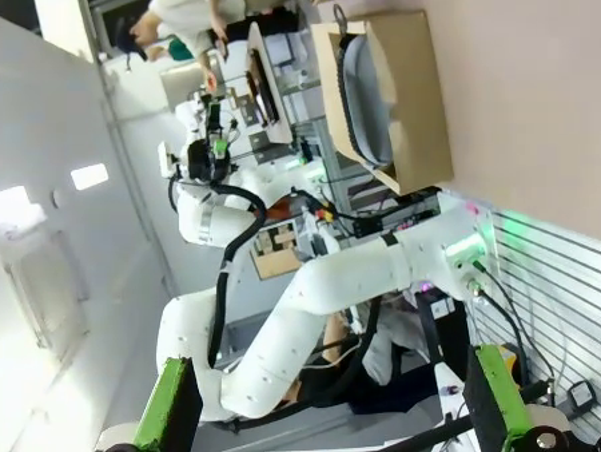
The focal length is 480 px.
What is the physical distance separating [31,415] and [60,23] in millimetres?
3768

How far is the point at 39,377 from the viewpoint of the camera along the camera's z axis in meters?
2.479

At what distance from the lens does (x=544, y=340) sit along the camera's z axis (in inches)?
31.28

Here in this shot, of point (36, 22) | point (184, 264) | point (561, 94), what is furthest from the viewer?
point (184, 264)

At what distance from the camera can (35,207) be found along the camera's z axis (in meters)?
2.991

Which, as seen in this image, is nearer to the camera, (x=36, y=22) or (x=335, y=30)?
(x=335, y=30)

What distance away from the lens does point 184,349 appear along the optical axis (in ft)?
3.177

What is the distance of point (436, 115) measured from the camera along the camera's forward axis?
0.627 meters

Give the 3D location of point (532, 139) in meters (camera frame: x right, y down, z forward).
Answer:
(0.233, -0.088, 0.448)

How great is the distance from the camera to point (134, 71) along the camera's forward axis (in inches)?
187.51

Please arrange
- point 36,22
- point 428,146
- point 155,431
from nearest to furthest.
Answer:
point 155,431
point 428,146
point 36,22

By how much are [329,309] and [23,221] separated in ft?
8.679

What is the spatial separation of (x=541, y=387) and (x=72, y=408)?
293.0cm

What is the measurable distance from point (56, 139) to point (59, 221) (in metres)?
0.718

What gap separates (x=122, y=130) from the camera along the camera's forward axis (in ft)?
16.150

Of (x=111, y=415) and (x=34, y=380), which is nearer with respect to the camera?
(x=34, y=380)

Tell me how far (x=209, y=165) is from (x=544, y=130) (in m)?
0.742

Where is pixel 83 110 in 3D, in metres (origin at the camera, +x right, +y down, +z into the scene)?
(-2.048, -1.100, 4.217)

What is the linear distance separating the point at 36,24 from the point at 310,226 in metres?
3.703

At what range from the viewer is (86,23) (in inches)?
171.03

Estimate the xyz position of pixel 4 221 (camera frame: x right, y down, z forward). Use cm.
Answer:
(-178.4, -3.8, 257.2)

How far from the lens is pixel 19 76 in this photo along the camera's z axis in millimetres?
3053

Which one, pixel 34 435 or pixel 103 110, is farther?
pixel 103 110
